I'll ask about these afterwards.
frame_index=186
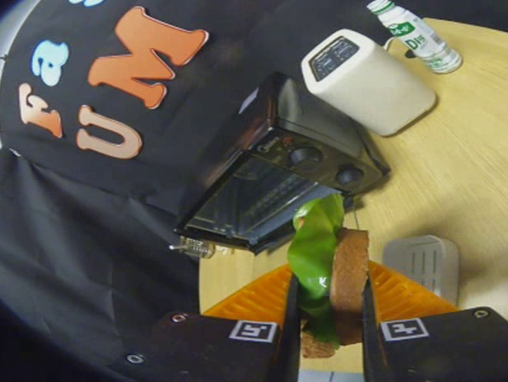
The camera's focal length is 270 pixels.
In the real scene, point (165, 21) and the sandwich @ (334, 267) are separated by 0.735 m, point to point.
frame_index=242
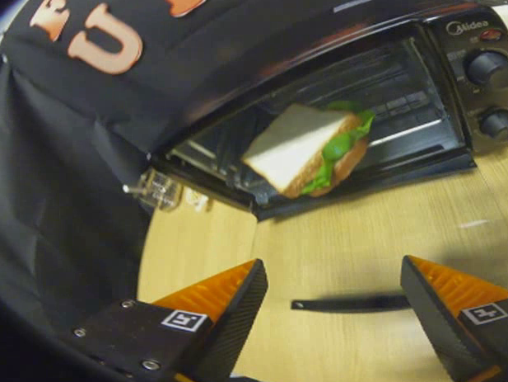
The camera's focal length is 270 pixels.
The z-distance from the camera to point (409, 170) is 0.233 m.
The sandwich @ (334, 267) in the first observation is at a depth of 0.115 m.
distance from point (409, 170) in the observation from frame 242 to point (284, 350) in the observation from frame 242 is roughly 0.266 m
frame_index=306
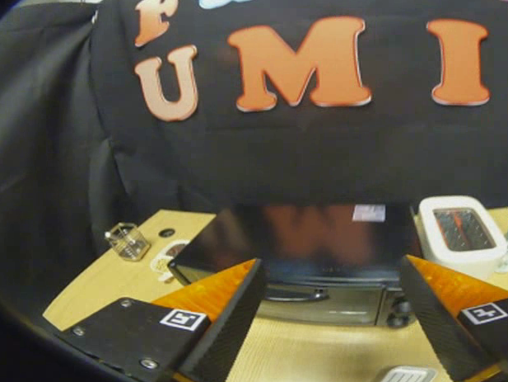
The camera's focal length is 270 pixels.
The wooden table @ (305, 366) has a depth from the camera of 0.334 m.
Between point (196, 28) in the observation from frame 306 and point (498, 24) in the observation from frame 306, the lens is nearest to point (498, 24) in the observation from frame 306.
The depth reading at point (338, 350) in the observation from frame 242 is 0.214 m.
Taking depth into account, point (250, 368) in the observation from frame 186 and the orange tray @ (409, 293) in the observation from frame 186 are 0.076 m apart.
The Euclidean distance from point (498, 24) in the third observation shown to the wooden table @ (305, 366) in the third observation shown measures 0.922 m.
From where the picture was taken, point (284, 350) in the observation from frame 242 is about 0.254 m away.
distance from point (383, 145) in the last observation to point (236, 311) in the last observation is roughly 0.619 m
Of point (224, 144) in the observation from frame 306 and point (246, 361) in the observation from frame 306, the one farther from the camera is point (224, 144) in the observation from frame 306.
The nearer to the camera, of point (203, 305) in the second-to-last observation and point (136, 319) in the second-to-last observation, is point (136, 319) in the second-to-last observation.
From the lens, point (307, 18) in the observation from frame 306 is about 0.509 m away.
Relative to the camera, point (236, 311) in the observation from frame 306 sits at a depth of 0.104 m.
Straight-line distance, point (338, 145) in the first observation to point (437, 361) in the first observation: 0.276 m.
